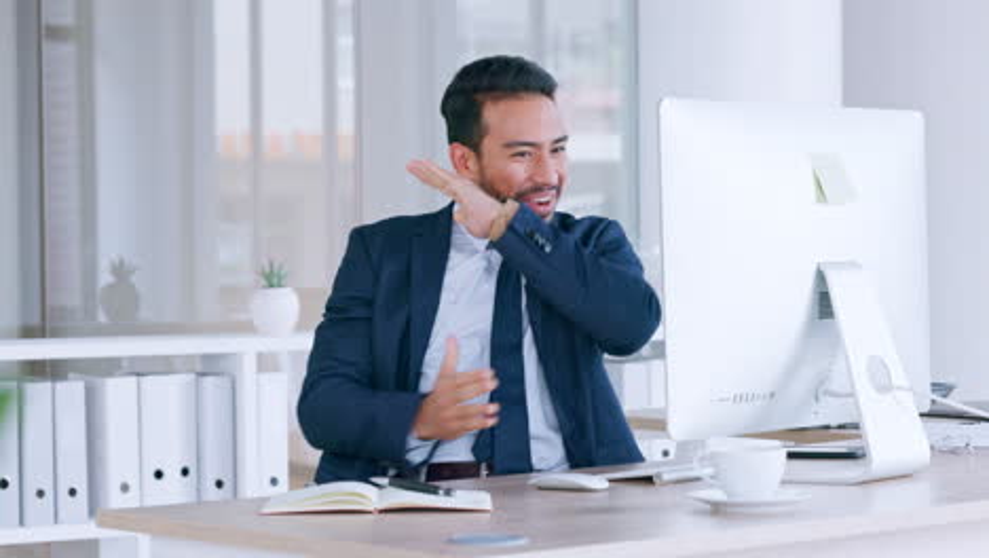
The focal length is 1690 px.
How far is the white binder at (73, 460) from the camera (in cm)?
387.9
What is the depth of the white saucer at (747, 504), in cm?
203.9
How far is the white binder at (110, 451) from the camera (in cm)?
390.1
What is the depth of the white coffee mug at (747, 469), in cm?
205.5
